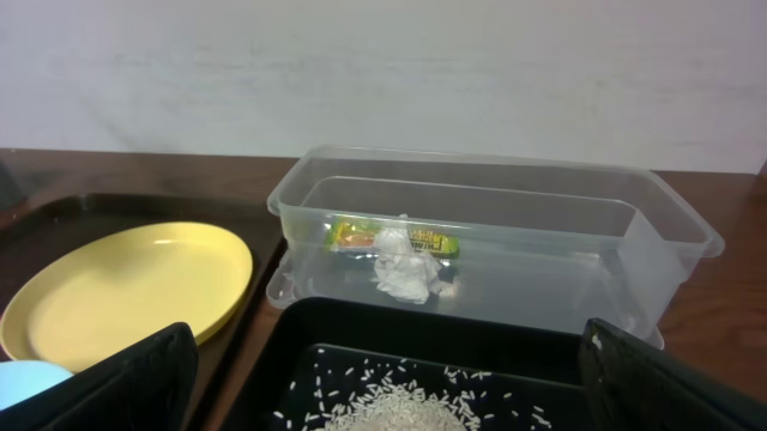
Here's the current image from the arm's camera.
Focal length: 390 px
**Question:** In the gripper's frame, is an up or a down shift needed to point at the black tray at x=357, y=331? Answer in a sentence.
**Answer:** Shift down.

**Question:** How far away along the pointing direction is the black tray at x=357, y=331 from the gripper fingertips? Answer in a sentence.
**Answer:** It's 6.0 inches.

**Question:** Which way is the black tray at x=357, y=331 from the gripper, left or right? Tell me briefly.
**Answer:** Should be left.

